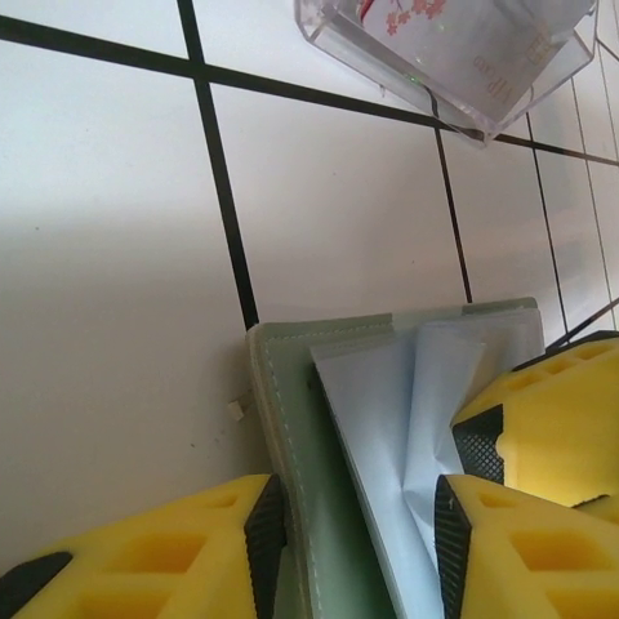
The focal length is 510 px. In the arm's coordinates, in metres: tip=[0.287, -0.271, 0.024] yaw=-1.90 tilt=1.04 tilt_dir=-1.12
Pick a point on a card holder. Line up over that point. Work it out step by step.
Card holder: at (290, 445)
Going straight down, the gripper lands at: (290, 488)
Gap right in the picture ≈ 0.000 m
Gap up in the picture ≈ 0.009 m
Picture right, in the arm's axes = (cos(yaw), sin(yaw)) = (cos(-1.90), sin(-1.90)) = (-0.323, -0.946)
Picture up, in the arm's axes = (-sin(yaw), cos(yaw)) = (0.946, -0.323)
Move = gap right × picture right + gap up × picture up = 0.000 × (-0.323, -0.946) + 0.009 × (0.946, -0.323) = (0.009, -0.003) m
Goal = tip + move = (0.287, -0.271) + (0.009, -0.003) = (0.296, -0.274) m
Distance to move = √(0.009² + (-0.003)²) = 0.009 m
Lined up to begin with (within 0.02 m)? 0.009 < 0.02, so yes
